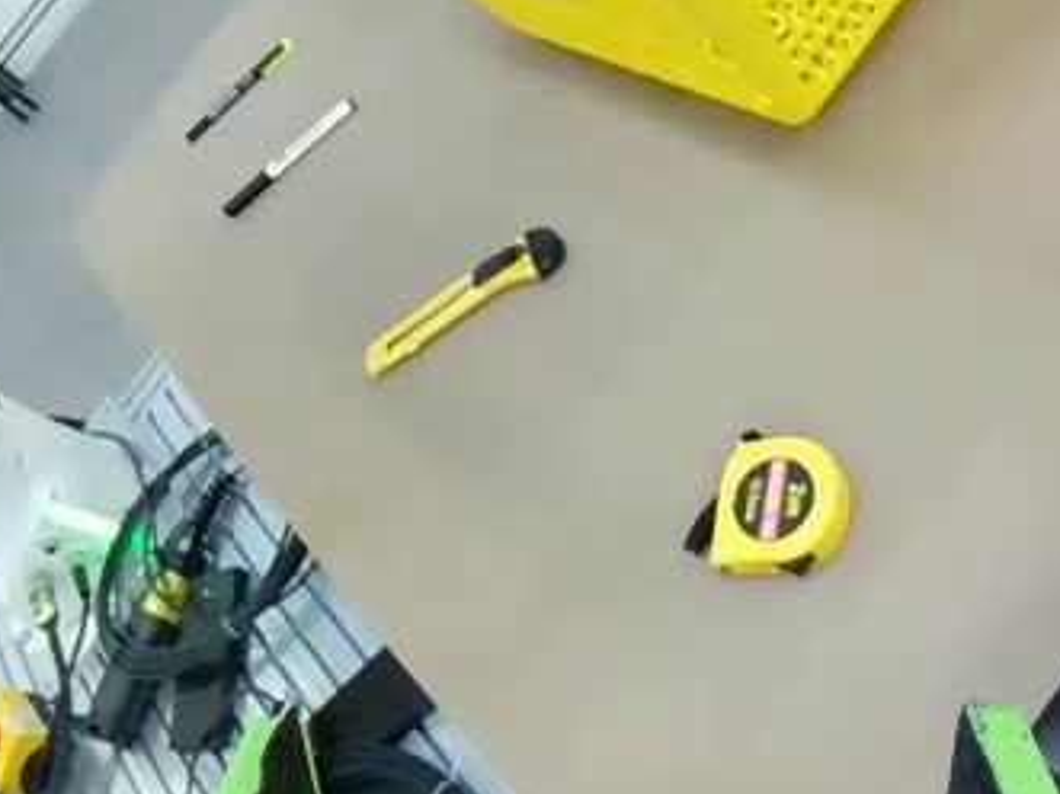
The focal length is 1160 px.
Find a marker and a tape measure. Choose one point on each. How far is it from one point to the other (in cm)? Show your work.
Marker: pixel (238, 91), depth ≈ 98.8 cm
Tape measure: pixel (779, 520), depth ≈ 49.6 cm
Offset across the image ≈ 51.8 cm
Depth offset = 98.8 - 49.6 = 49.2 cm
Straight-line distance = sqrt(offset across the image^2 + depth offset^2) = sqrt(51.8^2 + 49.2^2) = 71.4 cm
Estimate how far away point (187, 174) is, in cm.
97.0
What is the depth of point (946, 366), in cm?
51.2
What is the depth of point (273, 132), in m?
0.92
